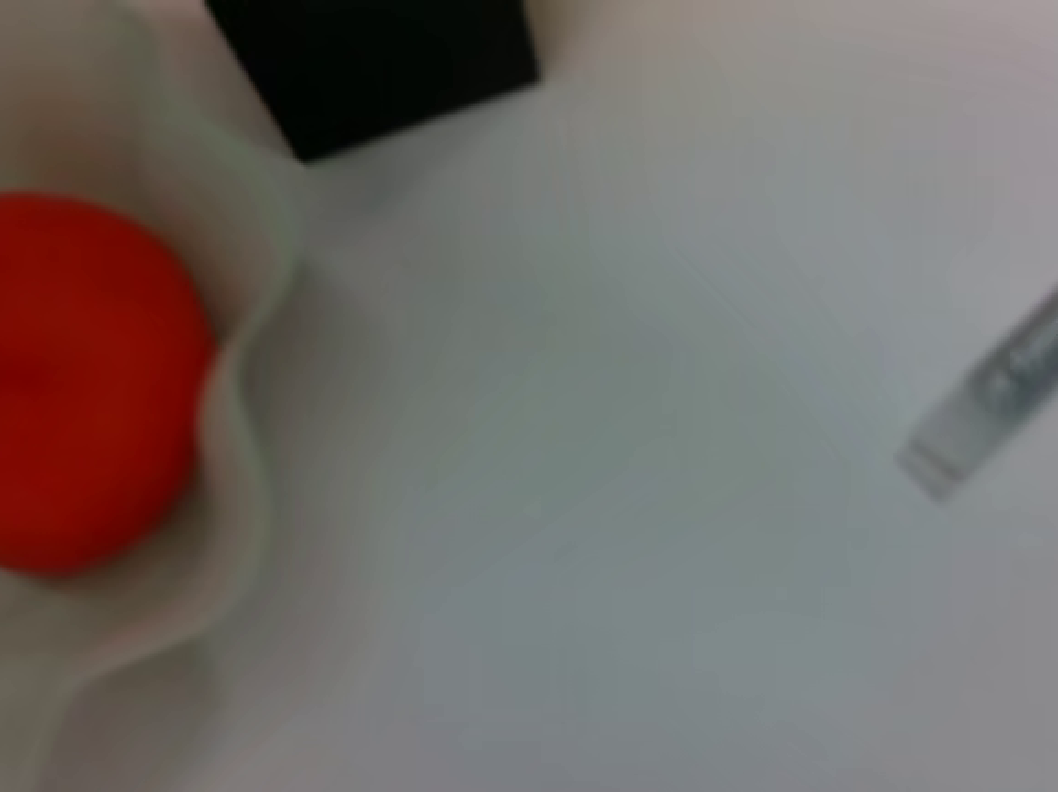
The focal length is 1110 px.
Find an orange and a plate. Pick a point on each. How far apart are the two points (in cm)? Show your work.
Orange: at (65, 378), depth ≈ 23.6 cm
Plate: at (230, 494), depth ≈ 25.1 cm
Difference in the image plane ≈ 3.9 cm
Depth difference = 25.1 - 23.6 = 1.5 cm
Total distance = √(difference in the image plane² + depth difference²) = √(3.9² + 1.5²) = 4.2 cm
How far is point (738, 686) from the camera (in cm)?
24.9
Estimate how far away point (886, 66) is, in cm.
30.0
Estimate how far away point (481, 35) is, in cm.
28.2
